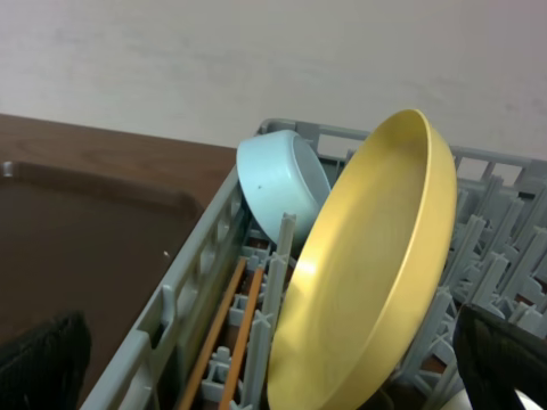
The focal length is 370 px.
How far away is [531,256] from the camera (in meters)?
0.330

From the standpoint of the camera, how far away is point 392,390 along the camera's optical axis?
0.268 m

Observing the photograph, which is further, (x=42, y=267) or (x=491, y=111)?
(x=491, y=111)

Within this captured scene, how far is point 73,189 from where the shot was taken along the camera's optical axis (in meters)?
0.459

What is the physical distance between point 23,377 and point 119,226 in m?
0.356

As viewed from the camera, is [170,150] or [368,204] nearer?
[368,204]

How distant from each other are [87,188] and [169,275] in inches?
12.54

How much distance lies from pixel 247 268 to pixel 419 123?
8.60 inches

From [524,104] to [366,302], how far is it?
484mm

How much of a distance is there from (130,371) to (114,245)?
0.779ft

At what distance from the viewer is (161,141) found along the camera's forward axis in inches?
24.33

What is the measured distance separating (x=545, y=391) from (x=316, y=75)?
0.541 m

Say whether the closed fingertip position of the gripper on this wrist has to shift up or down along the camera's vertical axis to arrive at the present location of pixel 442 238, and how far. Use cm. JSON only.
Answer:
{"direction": "up", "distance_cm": 2.2}

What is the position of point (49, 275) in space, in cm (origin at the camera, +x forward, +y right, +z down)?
(33.1, -20.4, 6.4)

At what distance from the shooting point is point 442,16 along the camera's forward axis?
50.0 cm

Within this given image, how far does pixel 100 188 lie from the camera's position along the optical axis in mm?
466

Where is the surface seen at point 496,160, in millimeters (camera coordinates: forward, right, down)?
(444, 265, -54)

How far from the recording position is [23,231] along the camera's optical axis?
0.378 meters

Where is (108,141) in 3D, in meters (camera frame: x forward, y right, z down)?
(0.595, -0.269, -0.103)

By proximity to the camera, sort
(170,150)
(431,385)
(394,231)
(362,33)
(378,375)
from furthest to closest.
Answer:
(170,150)
(362,33)
(431,385)
(394,231)
(378,375)

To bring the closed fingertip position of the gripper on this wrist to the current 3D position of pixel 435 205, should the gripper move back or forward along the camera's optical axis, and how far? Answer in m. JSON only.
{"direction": "forward", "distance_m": 0.047}

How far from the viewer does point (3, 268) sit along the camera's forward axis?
331 millimetres

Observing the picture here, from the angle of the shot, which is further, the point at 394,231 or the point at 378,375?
the point at 394,231

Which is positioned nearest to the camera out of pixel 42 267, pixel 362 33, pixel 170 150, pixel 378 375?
pixel 378 375

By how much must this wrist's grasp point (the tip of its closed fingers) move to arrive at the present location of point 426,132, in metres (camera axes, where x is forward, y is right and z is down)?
(0.067, 0.069, -0.066)

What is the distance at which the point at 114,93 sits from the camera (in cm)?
60.6

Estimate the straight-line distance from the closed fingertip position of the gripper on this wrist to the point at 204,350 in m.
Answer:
0.186
